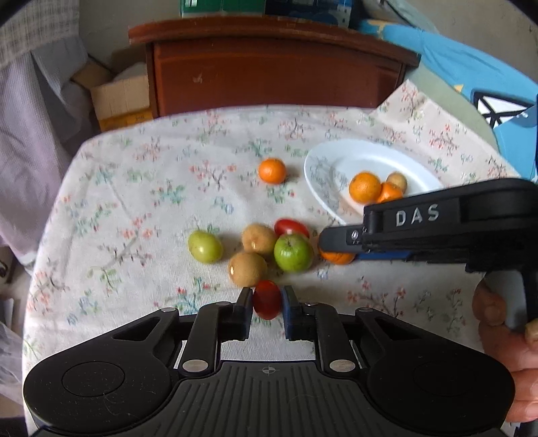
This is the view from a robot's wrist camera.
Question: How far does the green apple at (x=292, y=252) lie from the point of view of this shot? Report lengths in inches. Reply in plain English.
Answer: In camera coordinates, the green apple at (x=292, y=252) has a depth of 7.0 in.

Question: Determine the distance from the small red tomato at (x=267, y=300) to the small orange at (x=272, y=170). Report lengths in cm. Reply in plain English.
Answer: The distance separating the small red tomato at (x=267, y=300) and the small orange at (x=272, y=170) is roughly 15.2 cm.

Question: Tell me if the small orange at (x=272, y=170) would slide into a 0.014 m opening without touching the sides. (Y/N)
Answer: N

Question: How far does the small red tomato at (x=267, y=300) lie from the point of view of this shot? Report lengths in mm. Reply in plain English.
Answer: The small red tomato at (x=267, y=300) has a depth from the camera of 140 mm.

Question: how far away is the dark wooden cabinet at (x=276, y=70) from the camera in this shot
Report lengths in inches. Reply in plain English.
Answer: The dark wooden cabinet at (x=276, y=70) is at a depth of 12.9 in.

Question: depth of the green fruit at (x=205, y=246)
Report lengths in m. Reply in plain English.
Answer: The distance between the lens and the green fruit at (x=205, y=246) is 0.184 m.

